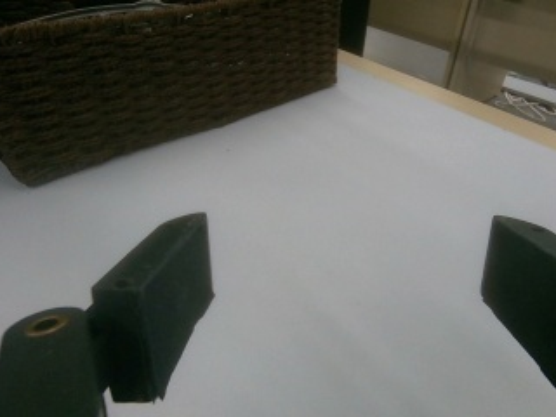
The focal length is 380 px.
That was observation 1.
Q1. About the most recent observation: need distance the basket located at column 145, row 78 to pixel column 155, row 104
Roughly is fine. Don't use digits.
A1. three centimetres

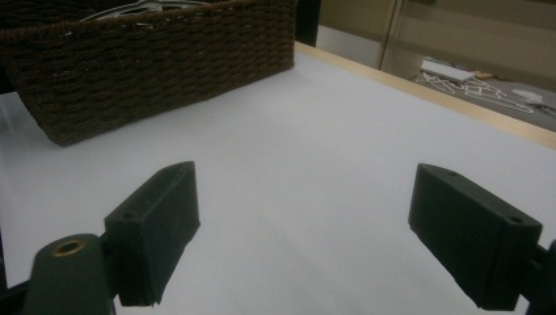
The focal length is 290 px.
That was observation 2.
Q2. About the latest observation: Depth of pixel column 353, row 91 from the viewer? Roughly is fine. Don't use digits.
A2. forty-four centimetres

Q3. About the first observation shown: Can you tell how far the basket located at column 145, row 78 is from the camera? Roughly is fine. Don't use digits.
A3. thirty-five centimetres

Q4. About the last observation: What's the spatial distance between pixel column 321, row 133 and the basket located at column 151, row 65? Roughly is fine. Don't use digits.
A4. twenty-two centimetres

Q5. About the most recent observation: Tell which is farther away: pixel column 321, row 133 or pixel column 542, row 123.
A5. pixel column 542, row 123

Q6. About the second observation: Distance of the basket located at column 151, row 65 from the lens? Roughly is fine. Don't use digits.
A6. thirty-four centimetres

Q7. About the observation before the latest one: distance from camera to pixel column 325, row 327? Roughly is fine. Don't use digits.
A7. twenty-two centimetres

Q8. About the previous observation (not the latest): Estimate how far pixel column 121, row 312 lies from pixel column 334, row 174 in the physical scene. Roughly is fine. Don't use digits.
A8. twenty-nine centimetres

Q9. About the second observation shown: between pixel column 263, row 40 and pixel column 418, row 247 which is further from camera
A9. pixel column 263, row 40

